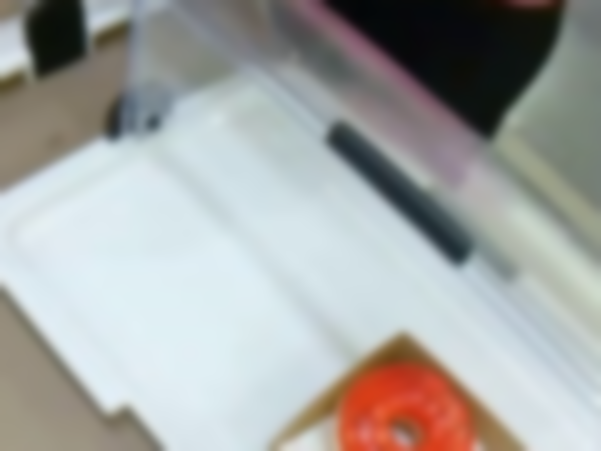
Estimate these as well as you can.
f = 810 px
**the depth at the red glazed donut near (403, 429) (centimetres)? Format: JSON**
{"estimate_cm": 50}

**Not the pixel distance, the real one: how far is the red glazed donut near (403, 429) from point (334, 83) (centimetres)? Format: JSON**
{"estimate_cm": 22}

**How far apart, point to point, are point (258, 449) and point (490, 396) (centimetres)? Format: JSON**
{"estimate_cm": 17}

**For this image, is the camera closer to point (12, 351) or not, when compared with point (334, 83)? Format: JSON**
{"estimate": false}

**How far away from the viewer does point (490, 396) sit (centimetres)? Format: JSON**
{"estimate_cm": 55}

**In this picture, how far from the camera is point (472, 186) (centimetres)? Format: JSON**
{"estimate_cm": 40}

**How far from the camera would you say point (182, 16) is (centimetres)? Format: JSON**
{"estimate_cm": 46}

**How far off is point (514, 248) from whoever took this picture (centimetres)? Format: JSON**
{"estimate_cm": 38}

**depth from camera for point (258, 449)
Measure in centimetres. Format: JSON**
{"estimate_cm": 49}

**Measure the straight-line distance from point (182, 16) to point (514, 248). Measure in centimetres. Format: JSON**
{"estimate_cm": 23}

